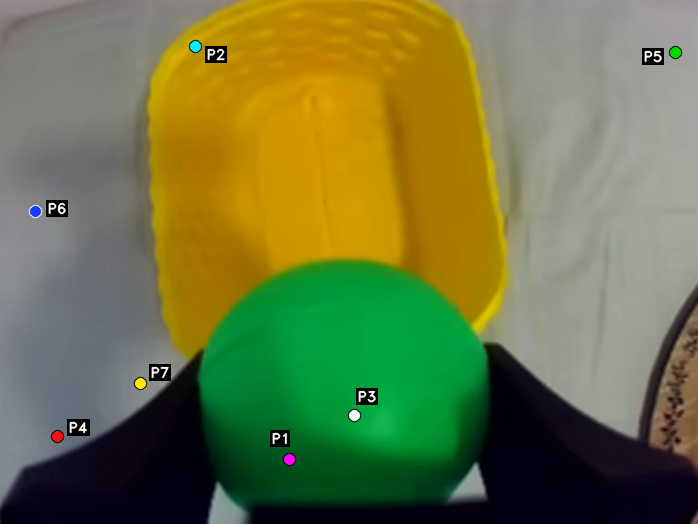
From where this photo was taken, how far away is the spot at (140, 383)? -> 39.6 cm
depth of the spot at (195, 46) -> 29.3 cm
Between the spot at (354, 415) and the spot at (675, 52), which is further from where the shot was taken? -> the spot at (675, 52)
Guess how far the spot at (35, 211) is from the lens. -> 40.0 cm
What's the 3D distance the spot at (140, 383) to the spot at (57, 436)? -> 10.1 cm
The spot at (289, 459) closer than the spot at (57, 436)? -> yep
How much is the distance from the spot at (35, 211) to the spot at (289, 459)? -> 40.2 cm
